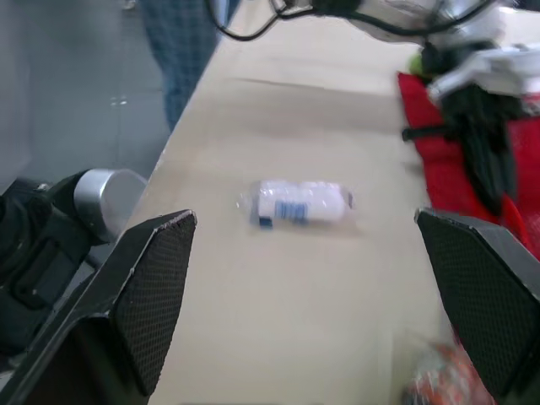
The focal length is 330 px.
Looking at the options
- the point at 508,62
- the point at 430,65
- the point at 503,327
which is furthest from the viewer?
the point at 430,65

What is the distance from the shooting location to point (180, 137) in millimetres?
311

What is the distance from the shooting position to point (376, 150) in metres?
0.310

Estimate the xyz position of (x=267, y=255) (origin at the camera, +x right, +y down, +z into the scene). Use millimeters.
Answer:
(-3, 38, 234)

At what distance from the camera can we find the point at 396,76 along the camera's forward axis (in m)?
0.389

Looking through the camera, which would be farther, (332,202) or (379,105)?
(379,105)

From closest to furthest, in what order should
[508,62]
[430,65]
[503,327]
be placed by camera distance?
[503,327] → [508,62] → [430,65]

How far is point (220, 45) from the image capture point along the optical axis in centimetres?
41.3

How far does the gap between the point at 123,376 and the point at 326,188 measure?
0.209 meters

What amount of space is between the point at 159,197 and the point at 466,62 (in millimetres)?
273

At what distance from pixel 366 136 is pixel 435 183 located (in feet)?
0.259

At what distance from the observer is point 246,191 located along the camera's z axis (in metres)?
0.268

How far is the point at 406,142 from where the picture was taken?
1.047ft

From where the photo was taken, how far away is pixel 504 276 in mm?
63

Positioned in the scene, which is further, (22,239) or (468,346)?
(22,239)

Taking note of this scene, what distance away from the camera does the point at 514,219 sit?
247 mm

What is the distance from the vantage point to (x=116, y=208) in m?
0.350

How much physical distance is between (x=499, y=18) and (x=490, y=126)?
0.303 ft

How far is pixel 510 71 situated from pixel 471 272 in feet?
0.745

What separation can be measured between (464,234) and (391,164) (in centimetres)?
23.5

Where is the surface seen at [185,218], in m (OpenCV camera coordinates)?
(-0.024, 0.004, 0.091)

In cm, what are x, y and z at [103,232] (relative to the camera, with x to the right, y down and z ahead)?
(-17.8, 3.2, 34.5)
